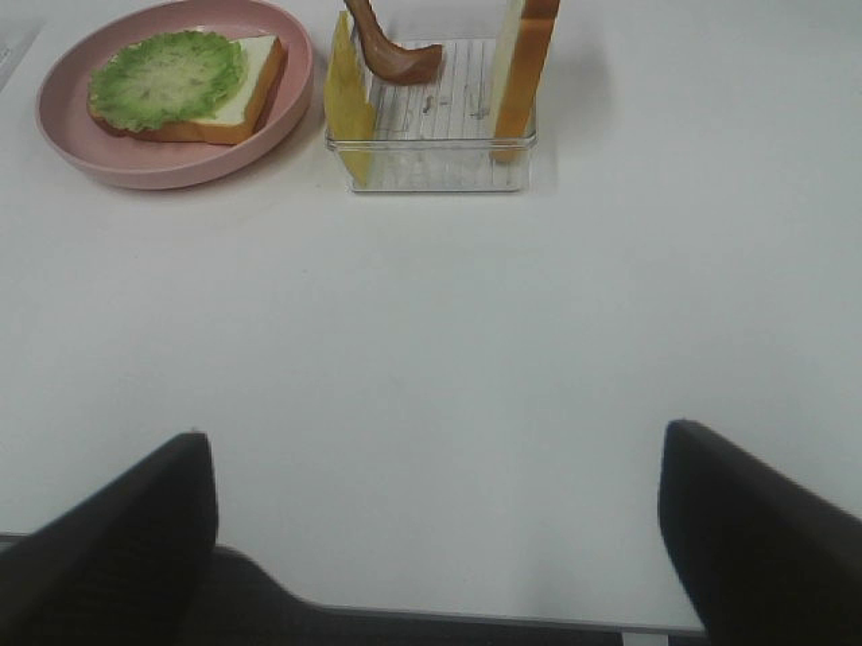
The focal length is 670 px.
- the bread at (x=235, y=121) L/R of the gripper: left
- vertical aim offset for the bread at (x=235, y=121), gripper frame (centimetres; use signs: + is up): 1.9
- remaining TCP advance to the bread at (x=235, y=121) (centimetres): 38.3
